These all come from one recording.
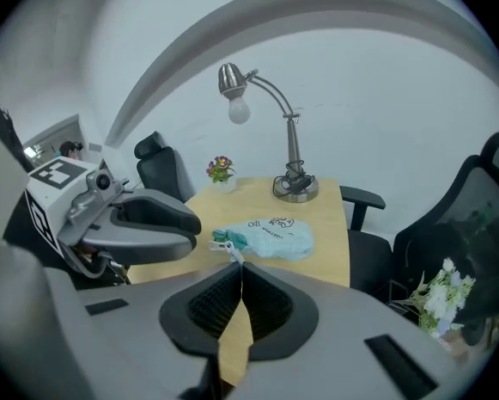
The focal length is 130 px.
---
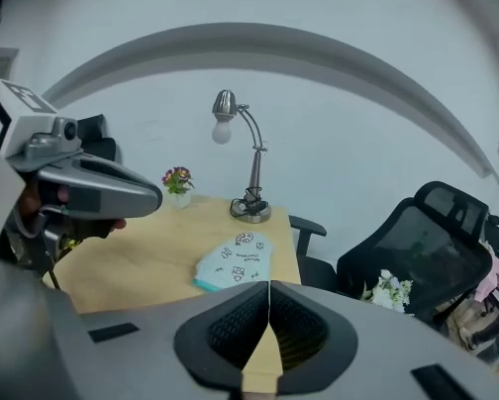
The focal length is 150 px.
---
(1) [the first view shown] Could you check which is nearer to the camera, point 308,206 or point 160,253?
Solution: Closer: point 160,253
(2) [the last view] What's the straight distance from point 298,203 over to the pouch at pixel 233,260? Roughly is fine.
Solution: I'd say 65 cm.
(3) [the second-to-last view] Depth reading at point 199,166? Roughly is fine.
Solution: The camera is 92 cm from point 199,166.
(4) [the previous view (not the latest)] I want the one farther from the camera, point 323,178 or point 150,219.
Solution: Point 323,178 is deeper.
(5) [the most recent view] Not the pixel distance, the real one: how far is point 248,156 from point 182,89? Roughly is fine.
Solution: Approximately 50 cm.
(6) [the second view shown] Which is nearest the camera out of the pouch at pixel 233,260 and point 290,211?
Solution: The pouch at pixel 233,260 is in front.
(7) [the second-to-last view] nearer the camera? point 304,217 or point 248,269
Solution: Closer: point 248,269
